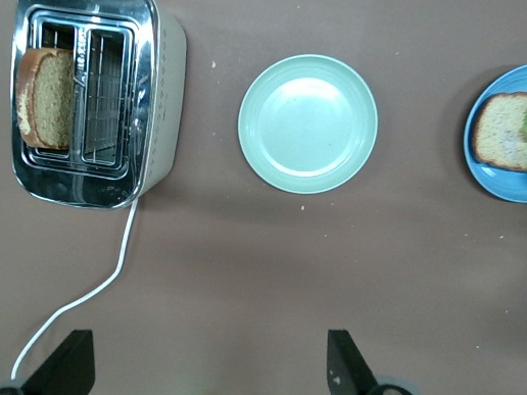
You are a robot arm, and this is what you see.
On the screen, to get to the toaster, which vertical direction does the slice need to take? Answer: up
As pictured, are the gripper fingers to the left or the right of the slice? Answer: right
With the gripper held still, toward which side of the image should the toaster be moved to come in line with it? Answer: right
